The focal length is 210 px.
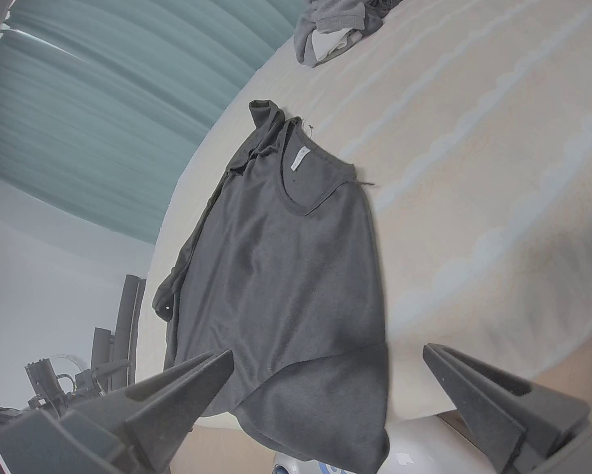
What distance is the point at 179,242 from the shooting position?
58.5 centimetres

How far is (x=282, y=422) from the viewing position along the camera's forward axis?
0.119 m

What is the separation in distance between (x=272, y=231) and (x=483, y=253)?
0.645 ft

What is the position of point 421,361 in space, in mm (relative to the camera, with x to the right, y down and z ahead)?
(68, 69, 91)

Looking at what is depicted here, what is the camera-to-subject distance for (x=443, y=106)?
0.128 meters

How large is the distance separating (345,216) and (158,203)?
7.738 feet

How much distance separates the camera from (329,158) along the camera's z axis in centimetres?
20.6

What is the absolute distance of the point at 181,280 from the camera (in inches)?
17.06

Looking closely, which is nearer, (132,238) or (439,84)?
(439,84)

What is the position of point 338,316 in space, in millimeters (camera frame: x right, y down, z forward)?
(28, 54, 133)

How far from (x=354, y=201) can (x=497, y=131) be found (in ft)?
0.384

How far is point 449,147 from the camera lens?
11.6cm

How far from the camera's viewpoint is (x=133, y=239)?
87.76 inches

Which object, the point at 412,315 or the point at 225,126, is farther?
the point at 225,126

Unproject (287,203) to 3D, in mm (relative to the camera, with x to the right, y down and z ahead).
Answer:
(-9, -37, 231)

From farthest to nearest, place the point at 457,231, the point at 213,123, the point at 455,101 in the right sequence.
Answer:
the point at 213,123 > the point at 455,101 > the point at 457,231

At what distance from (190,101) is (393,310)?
1819 millimetres

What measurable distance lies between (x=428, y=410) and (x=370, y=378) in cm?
4.3

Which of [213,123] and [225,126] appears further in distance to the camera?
[213,123]

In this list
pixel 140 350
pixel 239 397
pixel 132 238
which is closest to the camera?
pixel 239 397

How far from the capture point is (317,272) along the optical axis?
6.24 inches

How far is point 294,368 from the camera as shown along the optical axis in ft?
0.455

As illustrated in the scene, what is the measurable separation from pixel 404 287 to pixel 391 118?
0.152m
